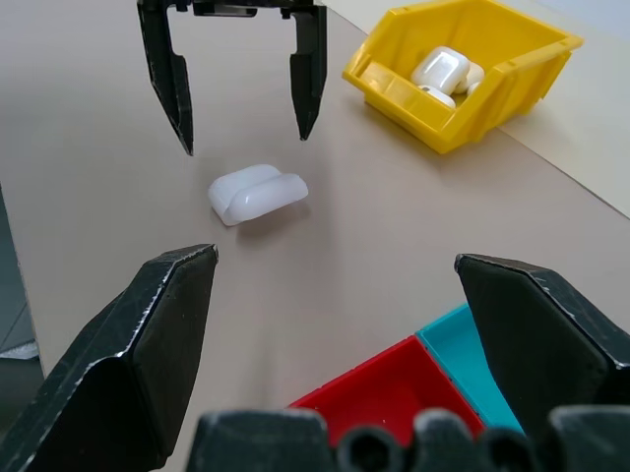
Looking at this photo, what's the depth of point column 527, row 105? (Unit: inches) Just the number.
14.1
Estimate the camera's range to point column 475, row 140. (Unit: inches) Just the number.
12.7
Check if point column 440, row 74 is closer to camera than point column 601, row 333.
no
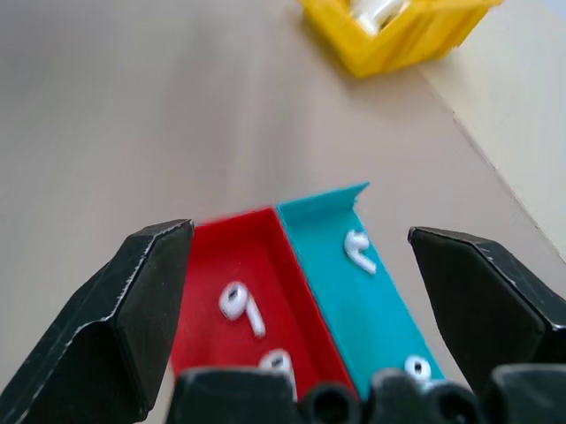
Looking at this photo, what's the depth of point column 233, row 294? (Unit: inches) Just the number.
7.1
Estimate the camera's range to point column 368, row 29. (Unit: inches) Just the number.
12.9
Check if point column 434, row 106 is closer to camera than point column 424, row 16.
no
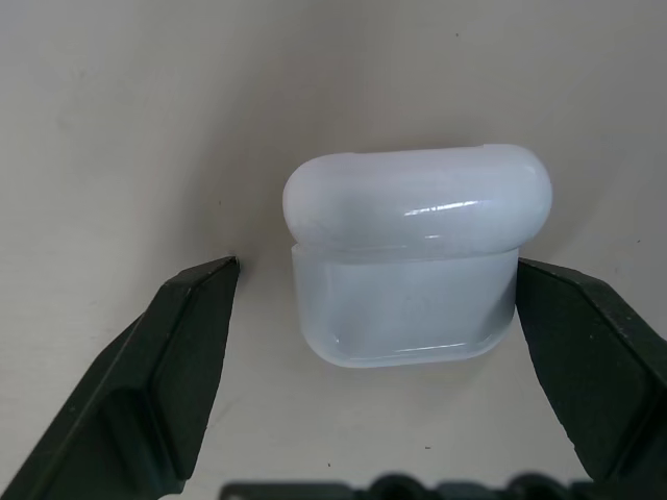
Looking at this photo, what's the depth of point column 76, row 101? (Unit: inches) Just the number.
3.5
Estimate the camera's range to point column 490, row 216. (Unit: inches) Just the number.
3.0
